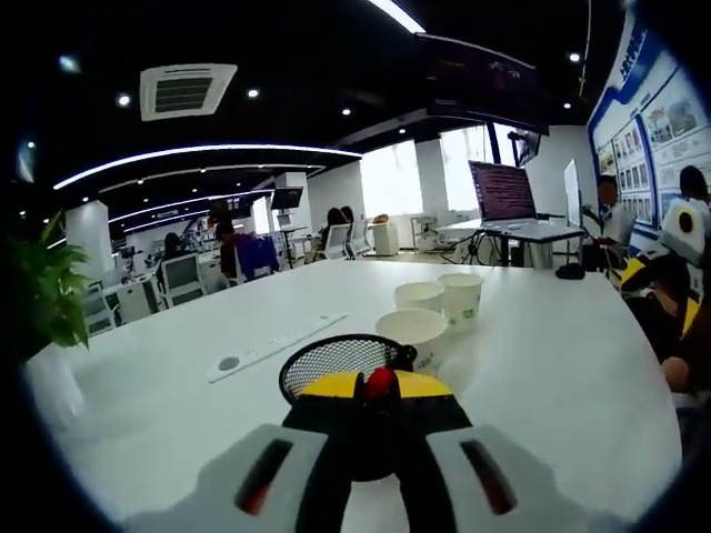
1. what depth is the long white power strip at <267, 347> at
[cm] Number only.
35.8
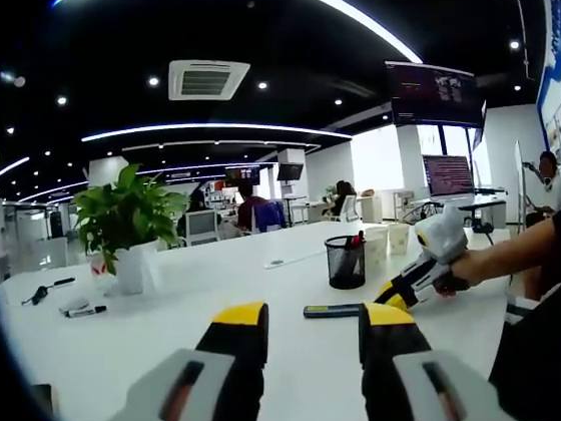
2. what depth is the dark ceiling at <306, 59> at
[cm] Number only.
237.3
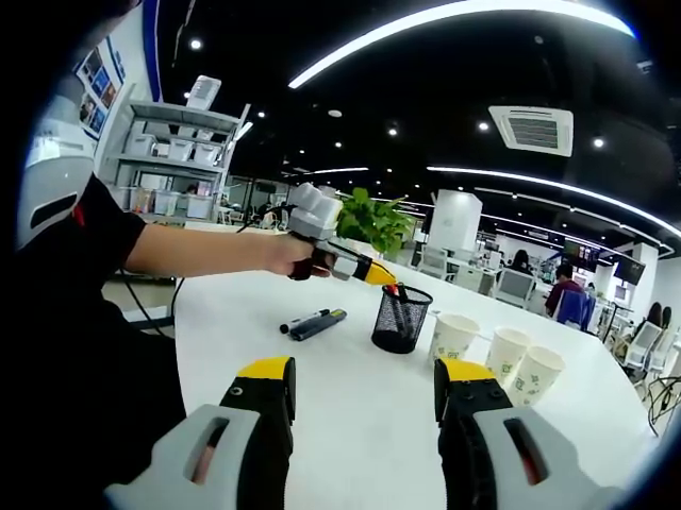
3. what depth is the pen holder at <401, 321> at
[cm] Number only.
33.9
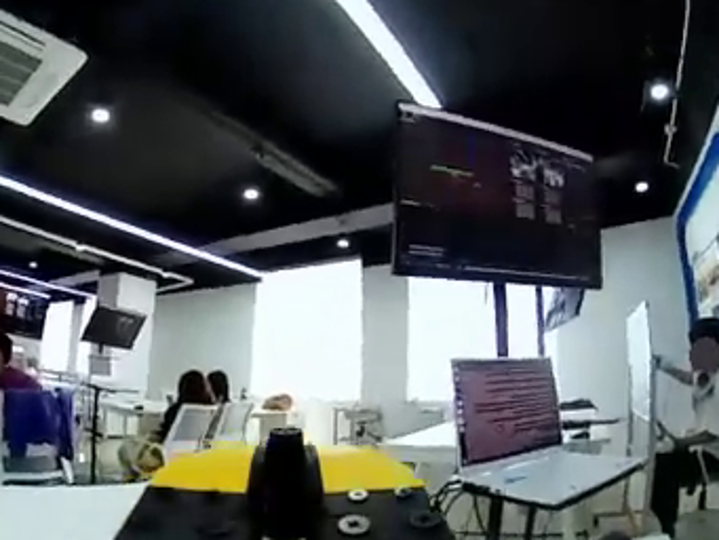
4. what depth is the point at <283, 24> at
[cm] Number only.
213.1
